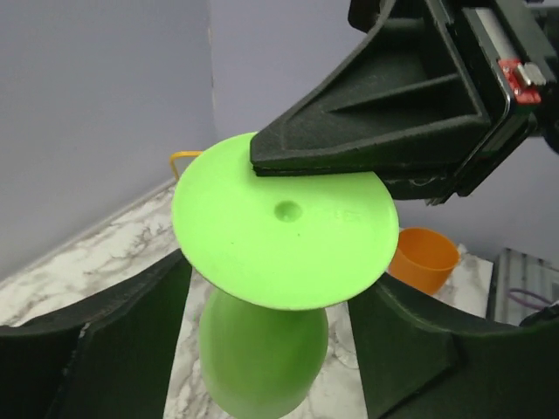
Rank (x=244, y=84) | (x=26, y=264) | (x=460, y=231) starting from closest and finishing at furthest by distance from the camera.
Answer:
(x=26, y=264), (x=460, y=231), (x=244, y=84)

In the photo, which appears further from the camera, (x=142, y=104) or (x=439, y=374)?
(x=142, y=104)

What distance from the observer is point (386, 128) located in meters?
0.13

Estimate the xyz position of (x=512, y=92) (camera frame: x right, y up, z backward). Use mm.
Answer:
(71, 37, -104)

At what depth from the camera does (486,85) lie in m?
0.11

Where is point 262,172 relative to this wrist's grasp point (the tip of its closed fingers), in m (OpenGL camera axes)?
(0.000, 0.034, 0.027)

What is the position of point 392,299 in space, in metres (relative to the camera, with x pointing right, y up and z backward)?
(0.029, -0.023, -0.090)

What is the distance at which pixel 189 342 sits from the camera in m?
0.51

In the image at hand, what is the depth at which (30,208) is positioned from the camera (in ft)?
1.89

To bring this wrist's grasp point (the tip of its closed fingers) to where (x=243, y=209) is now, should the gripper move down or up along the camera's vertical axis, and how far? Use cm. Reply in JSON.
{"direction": "up", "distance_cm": 2.0}

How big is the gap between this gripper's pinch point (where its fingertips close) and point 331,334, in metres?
0.43

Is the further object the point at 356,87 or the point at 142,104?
the point at 142,104

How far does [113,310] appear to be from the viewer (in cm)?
8.2

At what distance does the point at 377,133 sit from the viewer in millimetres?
125

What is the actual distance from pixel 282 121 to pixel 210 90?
0.81 m

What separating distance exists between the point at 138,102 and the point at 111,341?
705 millimetres

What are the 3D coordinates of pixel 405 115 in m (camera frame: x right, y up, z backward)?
(0.047, 0.037, -0.130)

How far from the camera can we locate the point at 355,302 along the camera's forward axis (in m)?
0.13

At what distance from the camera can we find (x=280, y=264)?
105 millimetres

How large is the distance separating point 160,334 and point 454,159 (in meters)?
0.12

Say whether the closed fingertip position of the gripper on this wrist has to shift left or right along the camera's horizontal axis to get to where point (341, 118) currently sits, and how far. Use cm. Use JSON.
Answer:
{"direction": "right", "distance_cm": 2.9}

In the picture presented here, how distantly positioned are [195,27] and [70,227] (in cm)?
49.6

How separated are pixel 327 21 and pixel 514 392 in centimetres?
73.0

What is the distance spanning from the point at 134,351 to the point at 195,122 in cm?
83.5

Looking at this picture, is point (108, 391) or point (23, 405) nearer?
point (23, 405)

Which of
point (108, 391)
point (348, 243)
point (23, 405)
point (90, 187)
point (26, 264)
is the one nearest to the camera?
point (23, 405)

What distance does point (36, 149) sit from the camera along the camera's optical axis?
54.8 centimetres
